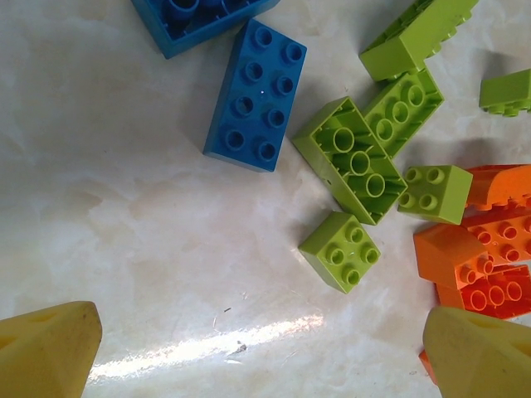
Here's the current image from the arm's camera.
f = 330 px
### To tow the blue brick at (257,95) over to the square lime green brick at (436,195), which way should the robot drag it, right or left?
right

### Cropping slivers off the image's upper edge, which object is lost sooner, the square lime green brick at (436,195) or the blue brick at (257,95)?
the blue brick

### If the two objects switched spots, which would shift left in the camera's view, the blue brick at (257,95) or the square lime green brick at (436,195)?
the square lime green brick

